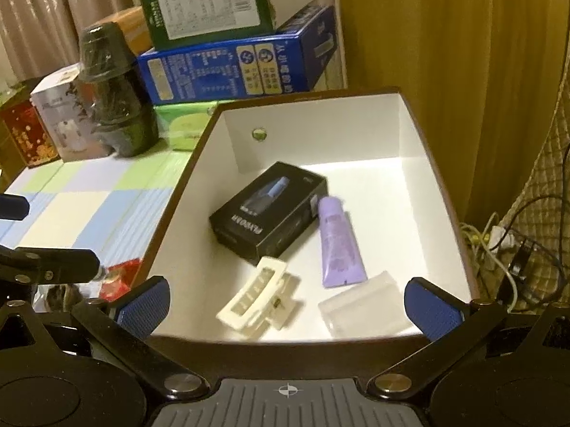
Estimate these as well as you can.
If you stood facing the lens, would the white hair clip be on your right compared to the red candy wrapper?
Answer: No.
If a gripper meant to grasp the rightmost of the red candy wrapper or the purple tube in the image slipped onto the other one, which did it end up grasping?
Answer: The red candy wrapper.
